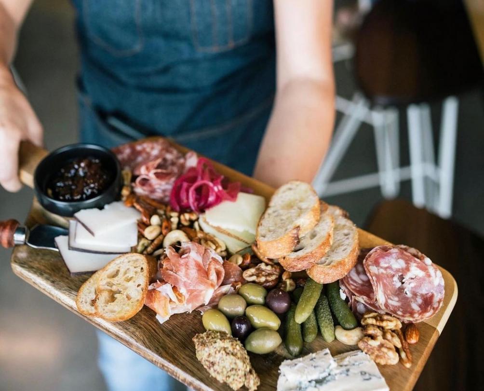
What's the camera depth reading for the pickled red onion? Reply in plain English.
I'd estimate 64.2 centimeters.
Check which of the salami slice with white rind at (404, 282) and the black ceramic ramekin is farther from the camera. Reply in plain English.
It's the black ceramic ramekin.
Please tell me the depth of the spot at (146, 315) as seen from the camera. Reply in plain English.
It's roughly 59.1 centimeters from the lens.
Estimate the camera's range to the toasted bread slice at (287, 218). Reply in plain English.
61.0 centimeters or so.
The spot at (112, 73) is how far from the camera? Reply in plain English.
Maybe 82.0 centimeters.
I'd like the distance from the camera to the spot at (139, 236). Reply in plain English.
The camera is 63.0 centimeters from the spot at (139, 236).
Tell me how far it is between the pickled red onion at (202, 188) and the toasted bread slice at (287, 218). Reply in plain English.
That's roughly 8.4 centimeters.
